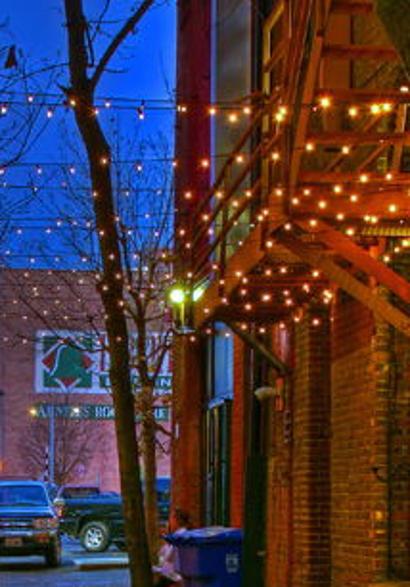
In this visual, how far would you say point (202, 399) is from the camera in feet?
64.6

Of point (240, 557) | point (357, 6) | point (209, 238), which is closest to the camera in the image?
point (357, 6)

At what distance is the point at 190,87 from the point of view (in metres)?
22.1

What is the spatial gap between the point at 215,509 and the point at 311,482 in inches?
223

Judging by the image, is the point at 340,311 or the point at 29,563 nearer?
the point at 340,311

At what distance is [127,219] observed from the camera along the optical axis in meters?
26.1

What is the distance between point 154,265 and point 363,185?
14.0m

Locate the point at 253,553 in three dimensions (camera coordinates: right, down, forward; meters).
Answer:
(0.51, 2.69, 14.18)

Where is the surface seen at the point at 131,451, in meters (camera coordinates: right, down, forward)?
(-0.69, 1.48, 12.81)

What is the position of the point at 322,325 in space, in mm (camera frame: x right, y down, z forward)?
(1076, 294, 12707)

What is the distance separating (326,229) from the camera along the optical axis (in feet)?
29.6

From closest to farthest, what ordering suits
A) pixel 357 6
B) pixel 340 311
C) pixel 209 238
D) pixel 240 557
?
pixel 357 6 < pixel 340 311 < pixel 240 557 < pixel 209 238

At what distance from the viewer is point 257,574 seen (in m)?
14.2

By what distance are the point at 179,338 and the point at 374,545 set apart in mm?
9233

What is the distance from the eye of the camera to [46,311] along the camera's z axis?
65.1 metres

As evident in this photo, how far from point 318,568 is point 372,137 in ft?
16.7

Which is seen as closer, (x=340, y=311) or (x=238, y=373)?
(x=340, y=311)

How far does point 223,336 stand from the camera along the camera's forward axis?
1829cm

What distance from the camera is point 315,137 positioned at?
9.03 metres

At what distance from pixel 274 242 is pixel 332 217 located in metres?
1.03

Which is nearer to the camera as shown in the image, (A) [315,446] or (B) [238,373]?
(A) [315,446]

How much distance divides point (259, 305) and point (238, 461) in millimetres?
3691

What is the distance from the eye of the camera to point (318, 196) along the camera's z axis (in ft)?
29.6
